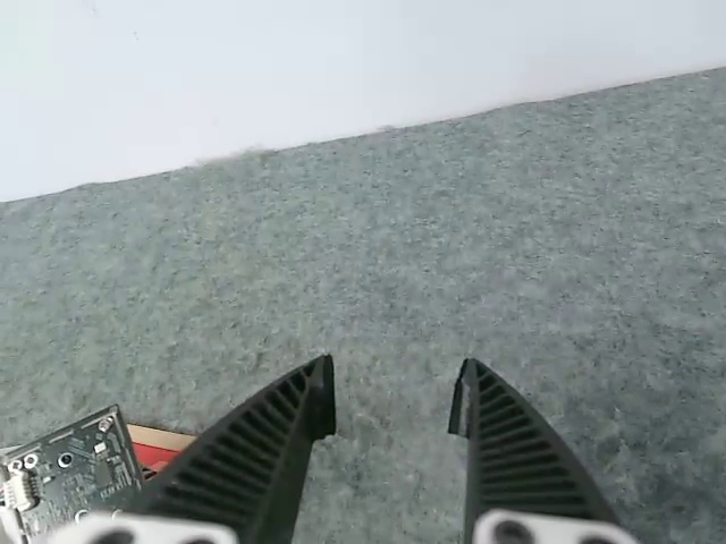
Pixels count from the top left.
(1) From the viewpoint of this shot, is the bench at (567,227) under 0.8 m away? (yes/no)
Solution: yes
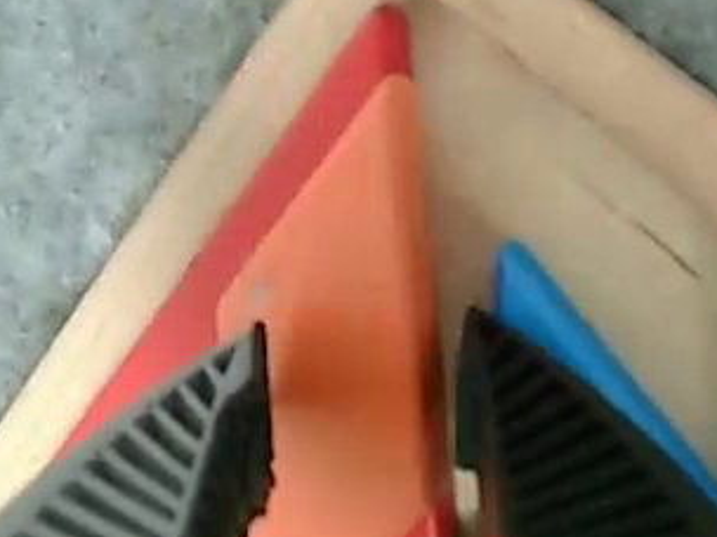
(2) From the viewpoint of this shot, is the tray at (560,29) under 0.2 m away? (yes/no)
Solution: yes
